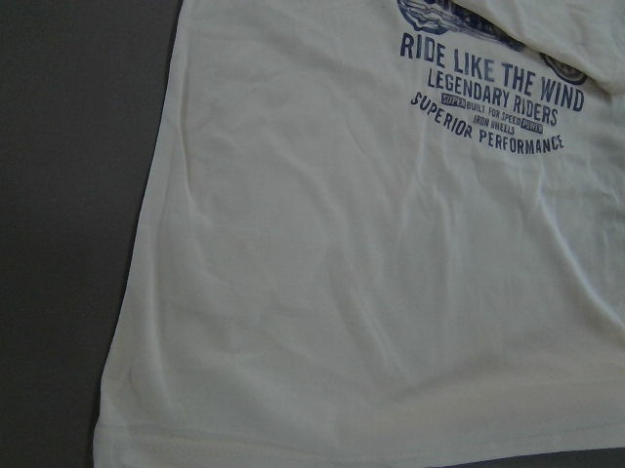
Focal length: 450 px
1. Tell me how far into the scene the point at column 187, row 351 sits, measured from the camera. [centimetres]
Looks like 23.6 centimetres.
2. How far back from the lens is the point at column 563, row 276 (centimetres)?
About 32.4 centimetres from the camera.
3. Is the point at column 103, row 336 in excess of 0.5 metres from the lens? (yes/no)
no
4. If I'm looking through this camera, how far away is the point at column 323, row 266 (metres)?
That's 0.265 metres.
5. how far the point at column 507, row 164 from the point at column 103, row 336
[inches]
Looks like 10.7 inches.
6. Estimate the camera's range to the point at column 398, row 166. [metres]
It's 0.285 metres away.
